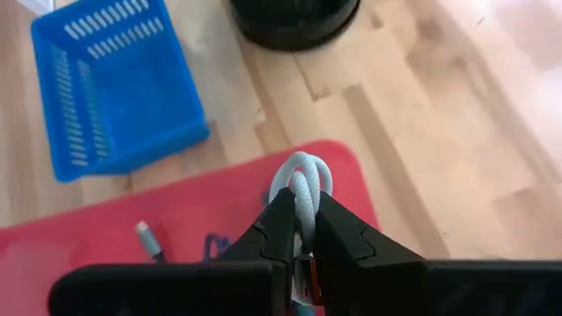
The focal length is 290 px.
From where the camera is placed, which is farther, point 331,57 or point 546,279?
point 331,57

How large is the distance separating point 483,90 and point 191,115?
0.25 meters

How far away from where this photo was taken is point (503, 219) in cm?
21.0

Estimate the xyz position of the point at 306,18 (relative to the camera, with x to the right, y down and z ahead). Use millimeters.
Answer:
(23, -117, 243)

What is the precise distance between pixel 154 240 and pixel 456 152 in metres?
0.25

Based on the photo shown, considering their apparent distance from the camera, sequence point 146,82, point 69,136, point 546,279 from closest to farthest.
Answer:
point 546,279 → point 69,136 → point 146,82

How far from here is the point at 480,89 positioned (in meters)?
0.24

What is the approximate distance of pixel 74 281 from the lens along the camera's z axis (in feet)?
0.11

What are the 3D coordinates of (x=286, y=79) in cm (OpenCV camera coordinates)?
(0.6, -6.9, 26.0)

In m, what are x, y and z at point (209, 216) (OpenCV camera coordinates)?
(-0.059, 0.051, 0.238)

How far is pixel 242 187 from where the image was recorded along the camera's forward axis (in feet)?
0.79

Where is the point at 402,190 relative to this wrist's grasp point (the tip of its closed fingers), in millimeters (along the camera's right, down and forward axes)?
(86, 9, 115)

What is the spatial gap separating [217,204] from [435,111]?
0.20m

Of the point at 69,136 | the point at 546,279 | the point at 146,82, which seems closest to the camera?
the point at 546,279

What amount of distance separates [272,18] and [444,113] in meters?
0.17

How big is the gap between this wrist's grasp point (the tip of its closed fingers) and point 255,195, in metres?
0.13

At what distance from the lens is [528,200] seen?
8.32 inches

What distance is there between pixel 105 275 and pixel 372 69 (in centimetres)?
25.8

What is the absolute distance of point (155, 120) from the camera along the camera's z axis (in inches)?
10.40

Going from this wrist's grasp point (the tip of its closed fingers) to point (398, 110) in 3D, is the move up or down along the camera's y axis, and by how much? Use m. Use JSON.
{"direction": "up", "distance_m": 0.057}

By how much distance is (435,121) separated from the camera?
234 mm

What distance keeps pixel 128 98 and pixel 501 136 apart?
32.8cm

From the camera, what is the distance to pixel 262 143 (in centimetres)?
24.8

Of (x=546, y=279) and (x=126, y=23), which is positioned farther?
(x=126, y=23)

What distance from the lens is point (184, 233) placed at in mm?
237

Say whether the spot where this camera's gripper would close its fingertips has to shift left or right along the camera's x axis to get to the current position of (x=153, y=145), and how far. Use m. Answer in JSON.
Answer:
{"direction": "left", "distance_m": 0.099}
